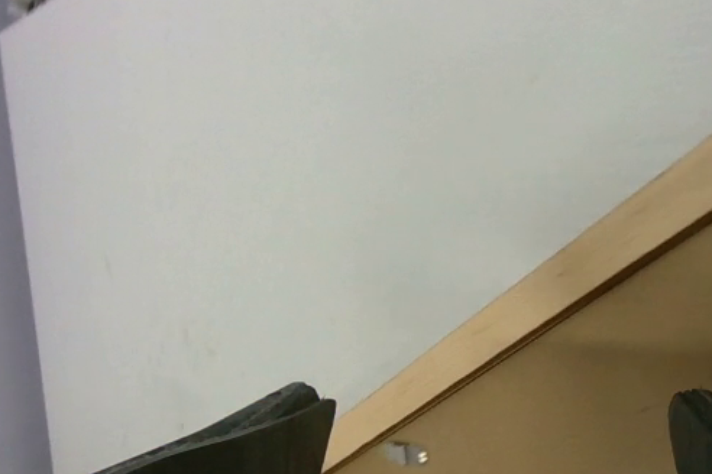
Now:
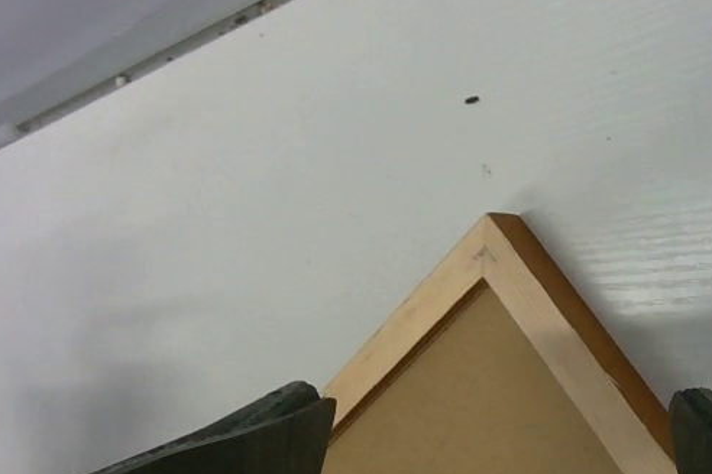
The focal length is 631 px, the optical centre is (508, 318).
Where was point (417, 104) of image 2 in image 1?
out of view
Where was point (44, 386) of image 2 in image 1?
[165, 227]
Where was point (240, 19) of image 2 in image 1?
out of view
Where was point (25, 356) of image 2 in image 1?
[146, 190]
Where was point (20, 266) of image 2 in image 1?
[146, 84]
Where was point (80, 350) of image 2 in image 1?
[208, 186]
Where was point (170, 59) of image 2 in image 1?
out of view
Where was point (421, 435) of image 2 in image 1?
[702, 333]
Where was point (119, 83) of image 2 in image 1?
out of view
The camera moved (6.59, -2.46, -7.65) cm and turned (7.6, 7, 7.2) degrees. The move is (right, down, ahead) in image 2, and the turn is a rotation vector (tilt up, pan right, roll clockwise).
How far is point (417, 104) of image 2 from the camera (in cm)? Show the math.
In image 1: out of view, so can't triangulate
Depth by eye ~ 23.8 cm
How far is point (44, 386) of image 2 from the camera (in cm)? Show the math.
In image 1: (165, 227)
Lens distortion: too large to triangulate
Depth by eye ~ 42.7 cm
